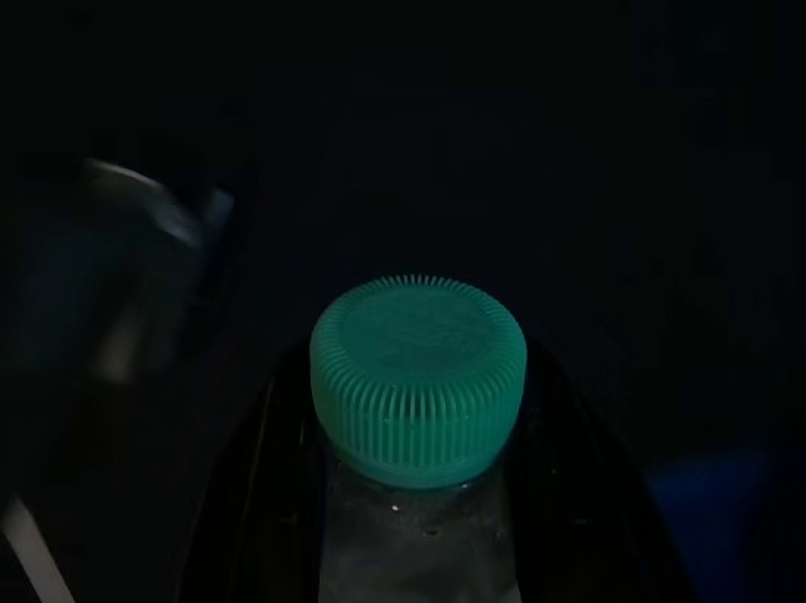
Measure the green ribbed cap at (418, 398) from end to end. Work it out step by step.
Actual span ≈ 2.8 cm
Edges: (418, 277), (418, 488)
Span in pixels = 488 - 277 = 211 px
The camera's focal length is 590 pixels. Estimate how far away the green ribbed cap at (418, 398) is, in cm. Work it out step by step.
Depth = focal length × actual span / span in pixels = 590 × 2.8 / 211 = 7.8 cm
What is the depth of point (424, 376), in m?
0.07
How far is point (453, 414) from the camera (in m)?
0.07
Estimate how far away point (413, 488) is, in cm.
7.5
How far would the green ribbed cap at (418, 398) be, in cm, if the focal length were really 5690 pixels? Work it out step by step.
Depth = focal length × actual span / span in pixels = 5690 × 2.8 / 211 = 75.5 cm
